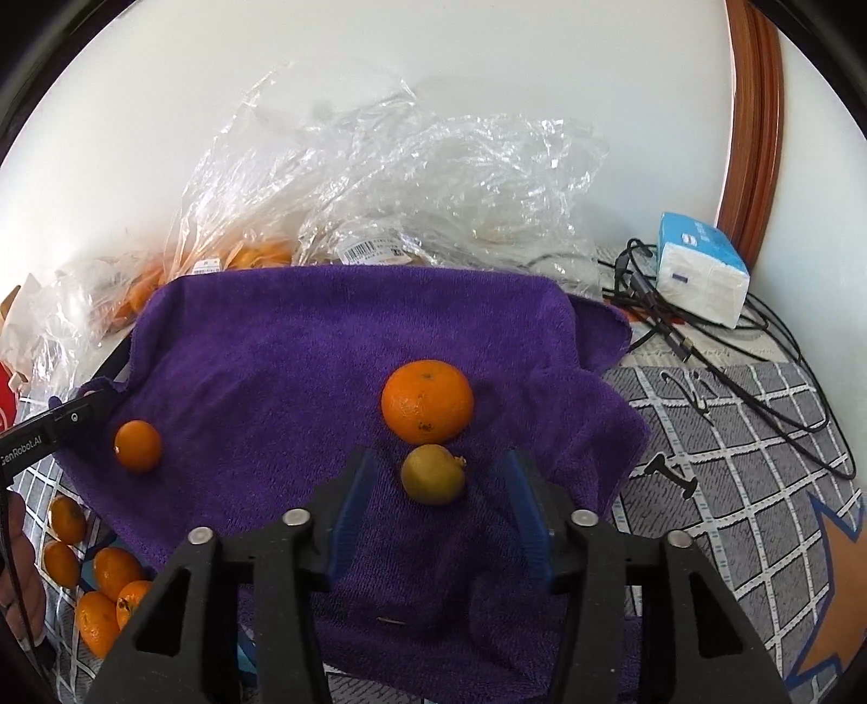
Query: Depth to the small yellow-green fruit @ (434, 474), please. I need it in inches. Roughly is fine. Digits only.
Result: 5
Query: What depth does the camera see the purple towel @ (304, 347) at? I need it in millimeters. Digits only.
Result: 207
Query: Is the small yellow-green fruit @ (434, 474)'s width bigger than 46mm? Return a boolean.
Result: false
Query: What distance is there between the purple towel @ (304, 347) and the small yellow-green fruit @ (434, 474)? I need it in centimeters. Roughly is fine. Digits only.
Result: 13
